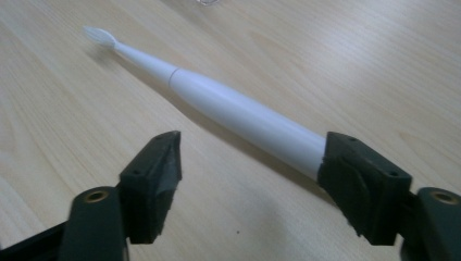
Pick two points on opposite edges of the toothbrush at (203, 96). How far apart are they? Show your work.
Physical size ≈ 2.3 cm
Edges: (196, 110), (213, 81)
Apparent size = √((213 - 196)² + (110 - 81)²) = 34 px
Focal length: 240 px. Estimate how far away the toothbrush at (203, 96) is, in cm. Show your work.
Depth = focal length × physical size / apparent size = 240 × 2.3 / 34 = 16.2 cm
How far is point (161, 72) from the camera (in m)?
0.170
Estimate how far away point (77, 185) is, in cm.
14.1
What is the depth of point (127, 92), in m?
0.174
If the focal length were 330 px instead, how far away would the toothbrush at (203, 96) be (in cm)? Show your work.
Depth = focal length × physical size / apparent size = 330 × 2.3 / 34 = 22.3 cm
